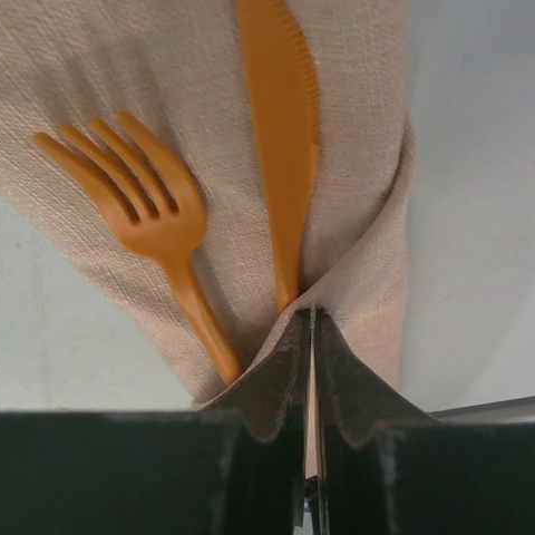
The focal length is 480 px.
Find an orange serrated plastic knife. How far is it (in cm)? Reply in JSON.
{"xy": [279, 60], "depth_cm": 9.5}
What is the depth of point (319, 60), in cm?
9.6
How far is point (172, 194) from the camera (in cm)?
11.3
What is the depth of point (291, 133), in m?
0.11
